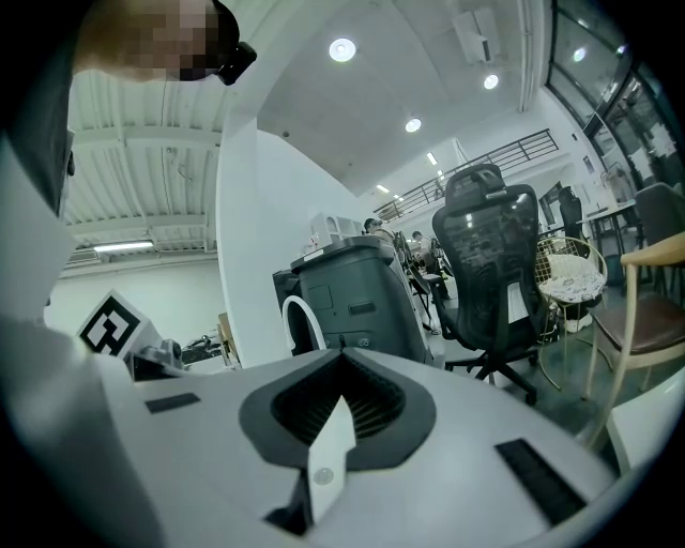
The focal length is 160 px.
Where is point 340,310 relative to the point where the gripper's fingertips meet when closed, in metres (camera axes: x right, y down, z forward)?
(0.005, 0.107, 0.588)

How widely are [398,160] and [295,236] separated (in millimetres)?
5176

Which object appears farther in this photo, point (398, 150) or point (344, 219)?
point (398, 150)

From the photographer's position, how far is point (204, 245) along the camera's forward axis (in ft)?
9.77

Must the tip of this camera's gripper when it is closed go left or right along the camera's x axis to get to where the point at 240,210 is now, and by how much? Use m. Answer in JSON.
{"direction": "left", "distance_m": 0.543}

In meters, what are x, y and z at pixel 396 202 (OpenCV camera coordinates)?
(1.998, -2.586, 5.426)

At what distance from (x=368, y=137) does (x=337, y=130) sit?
38.37 inches

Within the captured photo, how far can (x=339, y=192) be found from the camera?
299.4cm

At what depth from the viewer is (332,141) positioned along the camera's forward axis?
4068 millimetres

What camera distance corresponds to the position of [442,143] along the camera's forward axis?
13.223 ft

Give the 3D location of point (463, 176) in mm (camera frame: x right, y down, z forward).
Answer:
(430, -344, 437)

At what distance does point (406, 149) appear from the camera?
14.342 ft

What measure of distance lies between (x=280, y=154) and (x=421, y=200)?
4680 millimetres

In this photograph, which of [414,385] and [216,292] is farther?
[216,292]

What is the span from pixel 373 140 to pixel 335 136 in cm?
116.2

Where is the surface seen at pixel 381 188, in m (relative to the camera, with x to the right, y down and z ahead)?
(1.526, -3.241, 5.648)

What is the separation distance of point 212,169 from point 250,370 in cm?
273.7

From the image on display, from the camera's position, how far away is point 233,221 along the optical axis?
0.73 metres

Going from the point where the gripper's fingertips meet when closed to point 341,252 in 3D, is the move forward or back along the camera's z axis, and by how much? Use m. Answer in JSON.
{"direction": "forward", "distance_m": 0.573}

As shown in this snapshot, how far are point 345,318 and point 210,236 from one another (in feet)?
11.70

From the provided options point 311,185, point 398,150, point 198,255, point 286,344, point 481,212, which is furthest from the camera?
point 398,150

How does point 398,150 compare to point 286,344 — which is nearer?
point 286,344

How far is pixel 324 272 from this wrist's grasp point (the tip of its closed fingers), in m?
0.63

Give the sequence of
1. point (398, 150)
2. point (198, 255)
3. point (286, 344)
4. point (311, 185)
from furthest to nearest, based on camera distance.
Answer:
point (398, 150), point (198, 255), point (311, 185), point (286, 344)

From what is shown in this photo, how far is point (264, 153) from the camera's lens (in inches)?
75.48

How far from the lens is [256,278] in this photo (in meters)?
0.75

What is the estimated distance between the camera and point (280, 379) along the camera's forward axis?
0.07 metres
